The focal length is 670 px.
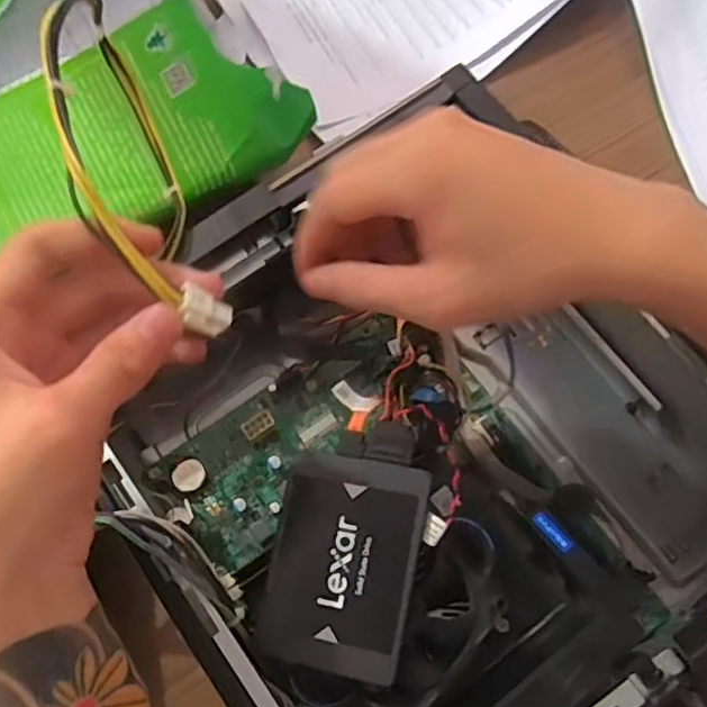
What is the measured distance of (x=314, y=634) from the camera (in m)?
0.294

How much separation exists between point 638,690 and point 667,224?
0.192 meters

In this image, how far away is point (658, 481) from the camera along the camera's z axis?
0.401 meters

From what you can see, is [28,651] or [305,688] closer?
[28,651]

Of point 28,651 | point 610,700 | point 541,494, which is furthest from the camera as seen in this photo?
point 541,494

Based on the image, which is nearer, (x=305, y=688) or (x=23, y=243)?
(x=23, y=243)

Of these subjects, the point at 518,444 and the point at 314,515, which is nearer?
the point at 314,515

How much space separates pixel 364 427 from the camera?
1.069ft

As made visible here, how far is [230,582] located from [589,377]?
250 millimetres

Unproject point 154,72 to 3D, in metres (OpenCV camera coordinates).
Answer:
(-0.119, -0.163, 0.418)

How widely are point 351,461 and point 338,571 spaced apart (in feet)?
0.174

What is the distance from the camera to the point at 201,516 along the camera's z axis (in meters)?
0.379

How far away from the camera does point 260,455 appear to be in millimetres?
395

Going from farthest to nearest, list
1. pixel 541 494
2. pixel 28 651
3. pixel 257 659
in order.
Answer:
pixel 541 494, pixel 257 659, pixel 28 651

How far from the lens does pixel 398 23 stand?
54.1 cm

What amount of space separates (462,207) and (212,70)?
0.239 meters

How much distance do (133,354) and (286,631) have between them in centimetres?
15.3

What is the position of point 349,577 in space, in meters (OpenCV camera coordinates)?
(-0.002, 0.105, 0.300)

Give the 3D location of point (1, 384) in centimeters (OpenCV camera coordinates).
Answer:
(-11.7, 1.1, 21.6)

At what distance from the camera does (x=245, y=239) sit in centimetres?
38.9

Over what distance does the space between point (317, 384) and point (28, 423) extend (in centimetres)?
22.2

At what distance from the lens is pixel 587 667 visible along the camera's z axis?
278 mm

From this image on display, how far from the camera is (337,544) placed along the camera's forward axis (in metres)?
0.307
